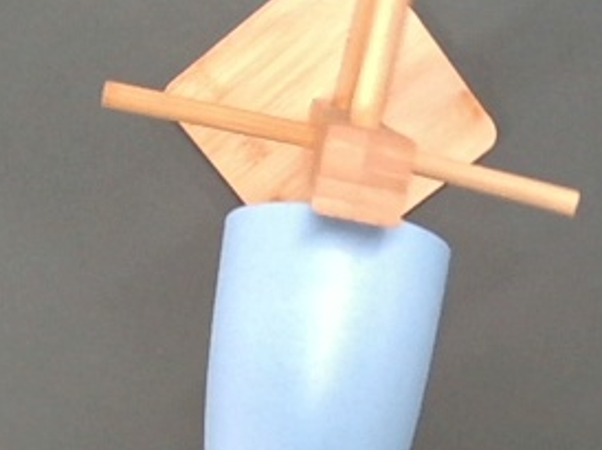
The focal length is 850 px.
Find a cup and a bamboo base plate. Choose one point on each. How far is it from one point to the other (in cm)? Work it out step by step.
Cup: at (330, 304), depth ≈ 25.2 cm
Bamboo base plate: at (275, 62), depth ≈ 53.9 cm
Difference across the image ≈ 15.3 cm
Depth difference = 53.9 − 25.2 = 28.7 cm
Distance = √(difference across the image² + depth difference²) = √(15.3² + 28.7²) = 32.5 cm
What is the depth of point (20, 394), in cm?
59.9
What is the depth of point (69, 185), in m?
0.56
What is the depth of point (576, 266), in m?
0.58
